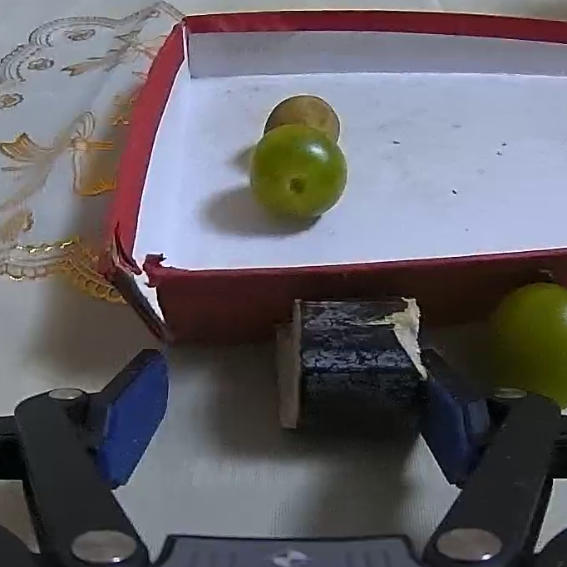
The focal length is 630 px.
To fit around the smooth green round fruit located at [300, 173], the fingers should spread 33 millimeters.
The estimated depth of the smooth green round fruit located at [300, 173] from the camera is 210 millimeters.
